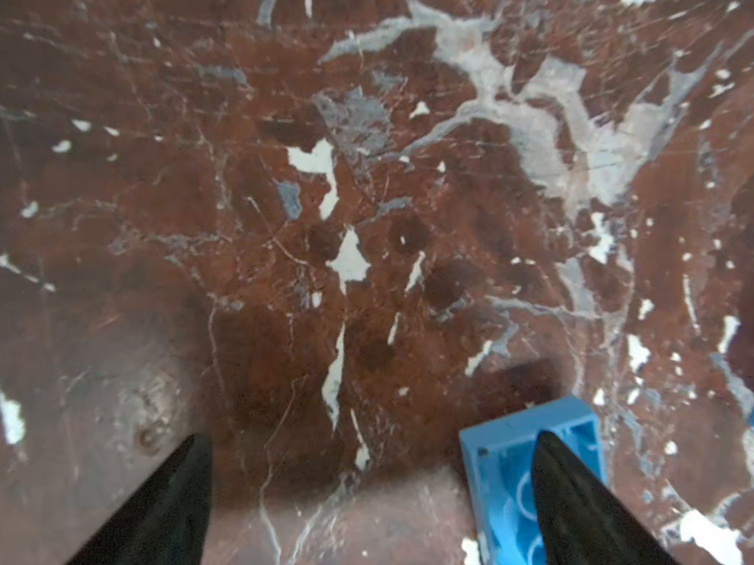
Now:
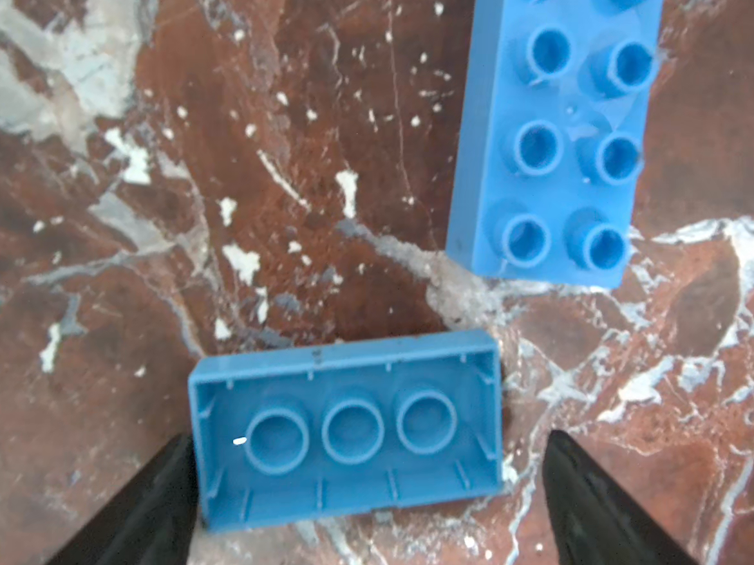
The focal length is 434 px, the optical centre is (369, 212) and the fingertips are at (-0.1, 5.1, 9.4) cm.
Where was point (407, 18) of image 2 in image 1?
out of view
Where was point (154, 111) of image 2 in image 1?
[632, 213]
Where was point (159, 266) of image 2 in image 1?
[581, 329]
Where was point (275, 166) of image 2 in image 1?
[690, 291]
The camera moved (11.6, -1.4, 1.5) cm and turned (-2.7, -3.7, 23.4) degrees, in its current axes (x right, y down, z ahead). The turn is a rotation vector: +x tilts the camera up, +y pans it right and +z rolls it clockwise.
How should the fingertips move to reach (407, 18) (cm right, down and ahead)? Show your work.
Match in image 1: out of view, so can't triangulate
Depth ≈ 9.7 cm
Right of the camera ≈ 0.8 cm
Down from the camera ≈ -4.1 cm
Offset = (right, down, depth) - fingertips = (0.8, -4.1, 9.7) - (-0.1, 5.1, 9.4) = (0.9, -9.2, 0.3) cm
Would closing now pinch that exact spot? no
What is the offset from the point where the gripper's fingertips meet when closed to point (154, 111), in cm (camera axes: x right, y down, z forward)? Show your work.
Match in image 1: (632, 213)
Lens distortion: small
With the camera's turn undone = (632, 213) rotated by (2.7, 3.7, -23.4) degrees = (646, 77)
Parallax in x = 646 - 154 = 492 px
Pixels from centre = 646 - 369 = 277 px
Depth = (focal length × move right - pixels from centre × move ahead) / parallax = (434 × 11.6 - 277 × 1.5) / 492 = (5034.4 - 415.5) / 492 = 4618.9 / 492 = 9.4 cm
Right of the camera ≈ -4.6 cm
Down from the camera ≈ -2.0 cm
Offset = (right, down, depth) - fingertips = (-4.6, -2.0, 9.4) - (-0.1, 5.1, 9.4) = (-4.5, -7.1, 0.0) cm
Would closing now pinch that exact spot? no
